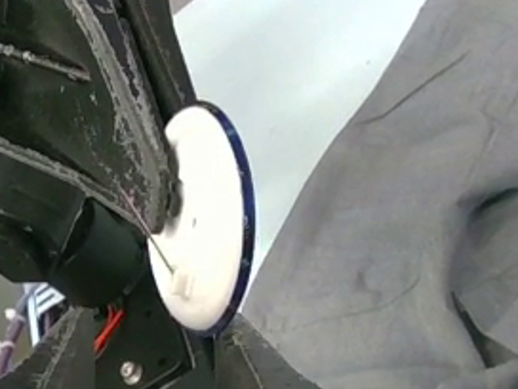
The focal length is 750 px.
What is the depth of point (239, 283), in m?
0.128
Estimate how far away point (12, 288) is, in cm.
60.2
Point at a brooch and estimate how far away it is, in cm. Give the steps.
Location: (204, 248)
Edge pixels: (186, 328), (222, 115)
Size in the image = √((222 - 186)² + (328 - 115)²) = 216 px
Real size ≈ 4.1 cm
Depth = focal length · real size / size in the image = 750 · 4.1 / 216 = 14.2 cm
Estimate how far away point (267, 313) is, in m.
0.431
